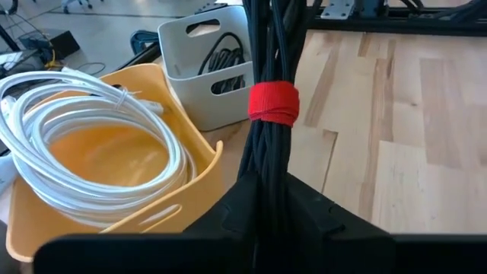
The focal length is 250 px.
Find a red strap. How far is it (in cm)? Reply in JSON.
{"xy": [275, 102], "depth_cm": 9.1}
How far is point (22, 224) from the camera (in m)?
0.152
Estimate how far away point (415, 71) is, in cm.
34.7
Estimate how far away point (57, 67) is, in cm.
263.8
